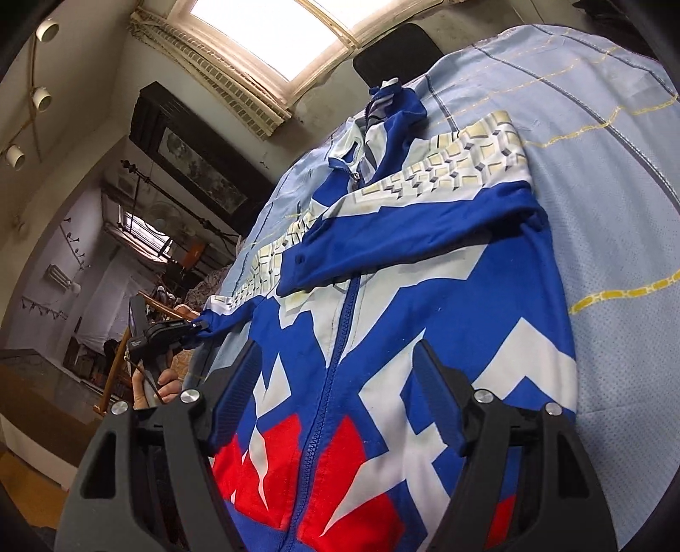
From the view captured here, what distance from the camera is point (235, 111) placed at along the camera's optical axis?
1.20 meters

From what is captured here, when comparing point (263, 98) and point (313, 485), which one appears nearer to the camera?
point (313, 485)

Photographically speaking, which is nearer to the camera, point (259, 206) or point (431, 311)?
point (431, 311)

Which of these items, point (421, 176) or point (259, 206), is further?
point (259, 206)

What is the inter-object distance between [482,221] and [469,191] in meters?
0.05

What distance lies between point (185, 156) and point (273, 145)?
2.255ft

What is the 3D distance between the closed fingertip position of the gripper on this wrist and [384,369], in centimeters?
4.9

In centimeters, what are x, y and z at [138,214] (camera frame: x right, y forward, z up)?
(-234.8, 238.1, 76.2)

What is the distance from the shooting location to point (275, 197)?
25.72 inches

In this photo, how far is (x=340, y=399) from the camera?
16.7cm

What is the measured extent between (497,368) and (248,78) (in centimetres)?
163.8

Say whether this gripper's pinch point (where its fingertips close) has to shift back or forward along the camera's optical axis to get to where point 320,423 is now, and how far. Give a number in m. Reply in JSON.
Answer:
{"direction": "forward", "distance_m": 0.038}

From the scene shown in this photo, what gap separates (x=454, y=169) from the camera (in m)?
0.21

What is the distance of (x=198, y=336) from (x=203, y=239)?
7.823ft

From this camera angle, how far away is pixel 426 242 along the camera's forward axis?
0.622ft

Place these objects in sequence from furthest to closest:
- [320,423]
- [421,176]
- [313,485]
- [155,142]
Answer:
1. [155,142]
2. [421,176]
3. [320,423]
4. [313,485]

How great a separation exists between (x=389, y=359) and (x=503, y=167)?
0.17m

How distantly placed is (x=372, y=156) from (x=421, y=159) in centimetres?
6.7

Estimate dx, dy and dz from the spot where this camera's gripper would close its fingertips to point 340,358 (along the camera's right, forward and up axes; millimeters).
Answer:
(2, 67, -25)

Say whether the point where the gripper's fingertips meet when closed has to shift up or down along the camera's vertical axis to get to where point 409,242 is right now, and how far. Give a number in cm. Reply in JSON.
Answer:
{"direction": "up", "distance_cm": 6.5}

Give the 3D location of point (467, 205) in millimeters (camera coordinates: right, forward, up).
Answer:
(100, 176, 56)

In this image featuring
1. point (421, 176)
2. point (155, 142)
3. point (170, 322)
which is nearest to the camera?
point (421, 176)

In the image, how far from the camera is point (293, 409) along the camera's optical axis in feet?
0.64

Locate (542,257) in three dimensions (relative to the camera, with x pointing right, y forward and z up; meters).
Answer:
(0.121, 0.118, 0.013)

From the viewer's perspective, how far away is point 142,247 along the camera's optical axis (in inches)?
124.77

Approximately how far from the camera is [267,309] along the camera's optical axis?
329 mm

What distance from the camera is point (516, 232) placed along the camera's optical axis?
5.58 inches
